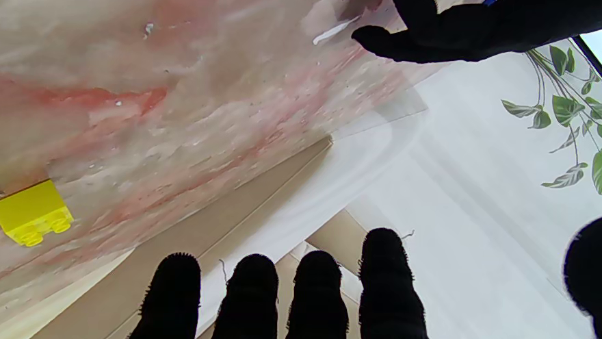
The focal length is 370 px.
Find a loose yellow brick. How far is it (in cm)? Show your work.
Pixel: (30, 211)
Edges: (20, 190), (43, 236)
Span in pixels = sqrt((43 - 20)^2 + (236 - 190)^2) = 51 px
Physical span ≈ 3.0 cm
Distance from the camera = focal length * physical span / span in pixels = 370 * 3.0 / 51 = 21.8 cm
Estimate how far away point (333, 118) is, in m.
0.53
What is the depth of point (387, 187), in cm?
67.0
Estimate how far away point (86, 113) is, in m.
0.18
